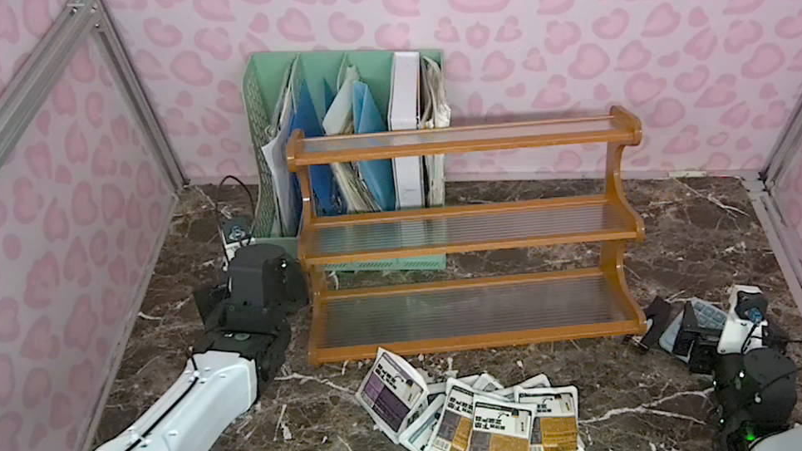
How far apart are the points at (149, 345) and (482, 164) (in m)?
0.694
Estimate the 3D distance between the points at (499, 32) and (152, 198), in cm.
73.3
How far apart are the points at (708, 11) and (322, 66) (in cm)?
64.2
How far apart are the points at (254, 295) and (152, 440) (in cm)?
22.0
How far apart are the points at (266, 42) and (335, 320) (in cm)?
48.4
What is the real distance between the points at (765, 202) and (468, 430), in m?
0.776
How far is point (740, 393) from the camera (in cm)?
72.6
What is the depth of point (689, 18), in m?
1.023
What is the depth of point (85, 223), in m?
0.981
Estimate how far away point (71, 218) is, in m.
0.951
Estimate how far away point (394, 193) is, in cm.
106.5
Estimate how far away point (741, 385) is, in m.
0.723
